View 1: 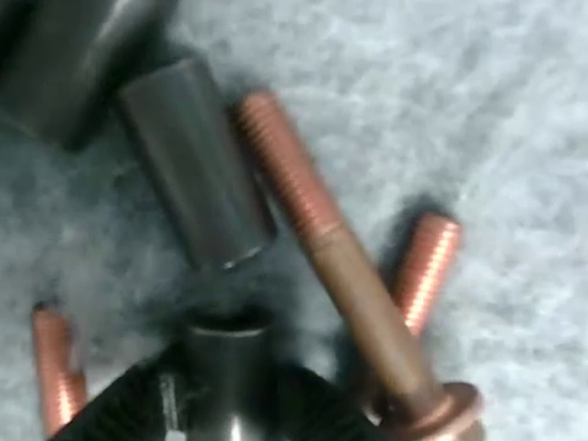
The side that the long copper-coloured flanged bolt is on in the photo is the right.
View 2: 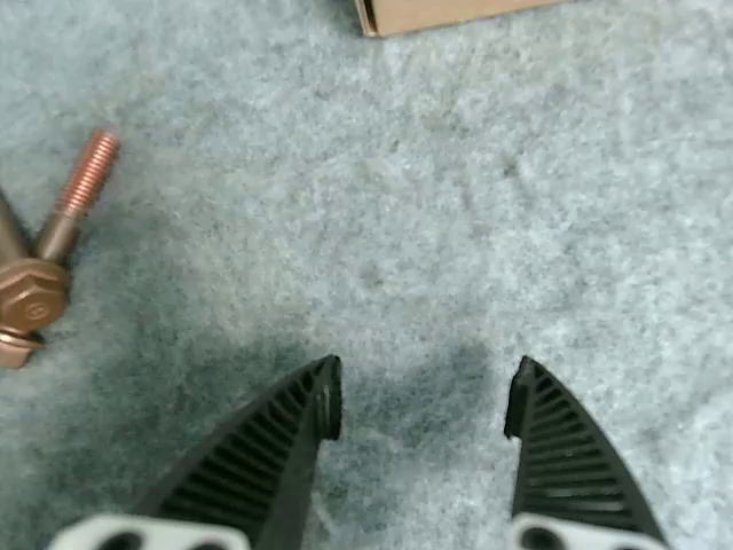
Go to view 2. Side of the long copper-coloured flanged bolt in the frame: left.
